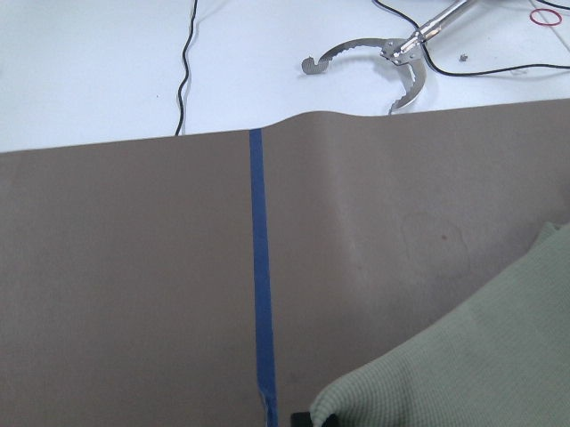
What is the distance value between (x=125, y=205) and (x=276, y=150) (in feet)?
0.394

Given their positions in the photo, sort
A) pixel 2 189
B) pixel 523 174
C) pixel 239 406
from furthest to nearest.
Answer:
1. pixel 2 189
2. pixel 523 174
3. pixel 239 406

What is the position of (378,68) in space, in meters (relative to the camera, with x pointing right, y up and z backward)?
(0.121, 0.192, -0.538)

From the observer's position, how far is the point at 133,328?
25.0 centimetres

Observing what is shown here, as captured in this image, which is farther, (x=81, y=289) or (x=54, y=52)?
(x=54, y=52)

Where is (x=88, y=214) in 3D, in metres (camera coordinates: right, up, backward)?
(-0.143, 0.001, -0.301)

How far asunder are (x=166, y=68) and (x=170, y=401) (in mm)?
464

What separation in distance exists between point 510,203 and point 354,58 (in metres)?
0.342

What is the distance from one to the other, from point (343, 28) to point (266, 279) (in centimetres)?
46.6

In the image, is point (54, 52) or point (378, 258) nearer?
point (378, 258)

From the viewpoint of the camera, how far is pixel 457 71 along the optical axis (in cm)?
52.7

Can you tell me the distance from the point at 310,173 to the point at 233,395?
0.525 feet

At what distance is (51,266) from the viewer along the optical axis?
0.279 meters

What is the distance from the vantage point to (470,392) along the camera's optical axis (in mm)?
199

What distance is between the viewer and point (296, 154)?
319 millimetres

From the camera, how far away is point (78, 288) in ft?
0.879

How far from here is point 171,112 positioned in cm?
51.3

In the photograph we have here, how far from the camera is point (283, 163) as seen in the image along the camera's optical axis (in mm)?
315

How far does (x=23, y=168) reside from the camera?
0.331m

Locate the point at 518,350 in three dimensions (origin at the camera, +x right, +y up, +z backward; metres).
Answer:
(0.121, -0.070, -0.214)

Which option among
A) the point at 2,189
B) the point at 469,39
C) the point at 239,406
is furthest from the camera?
the point at 469,39

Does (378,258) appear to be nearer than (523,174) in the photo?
Yes

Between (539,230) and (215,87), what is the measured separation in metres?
0.409
